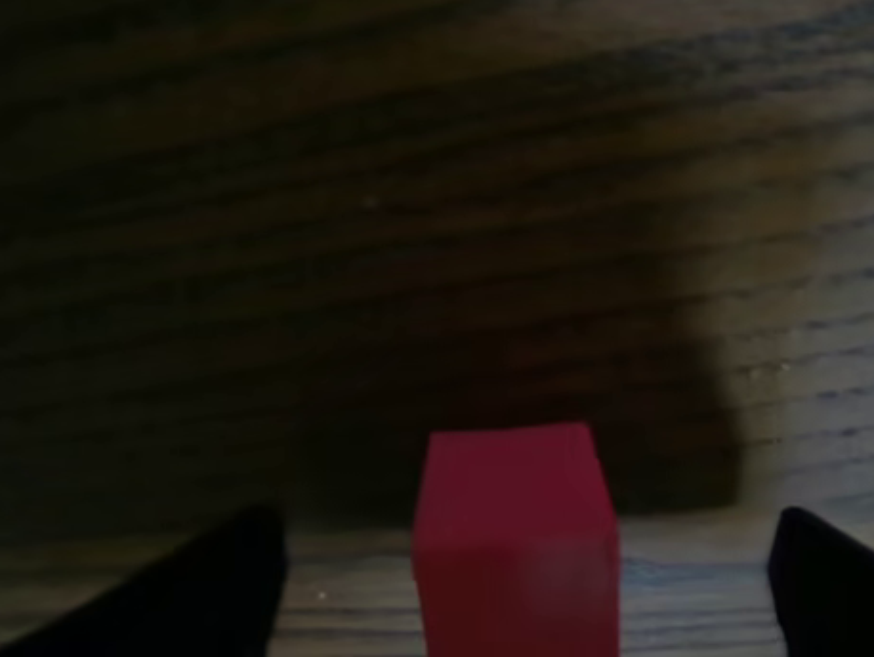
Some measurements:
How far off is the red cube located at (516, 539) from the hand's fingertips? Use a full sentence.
The separation between the fingertips and the red cube located at (516, 539) measures 2.3 cm.
